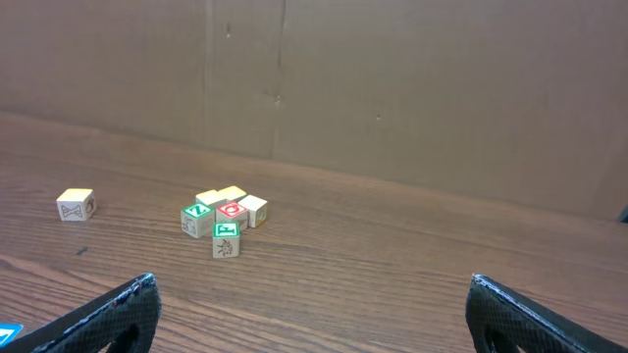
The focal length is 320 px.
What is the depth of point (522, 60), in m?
0.511
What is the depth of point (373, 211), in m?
0.515
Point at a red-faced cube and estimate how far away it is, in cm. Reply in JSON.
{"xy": [232, 212], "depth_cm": 40.8}
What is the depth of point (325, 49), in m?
0.560
